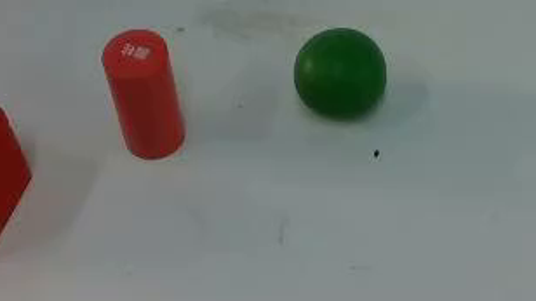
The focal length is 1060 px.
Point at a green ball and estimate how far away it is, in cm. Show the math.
Location: (341, 63)
Endpoints: (294, 73), (385, 73)
Size in the image = 385 - 294 = 91 px
Physical size ≈ 4.2 cm
Depth = focal length · physical size / size in the image = 1060 · 4.2 / 91 = 48.9 cm
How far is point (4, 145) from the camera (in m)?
0.452
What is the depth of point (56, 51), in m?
0.535
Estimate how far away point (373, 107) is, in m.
0.509
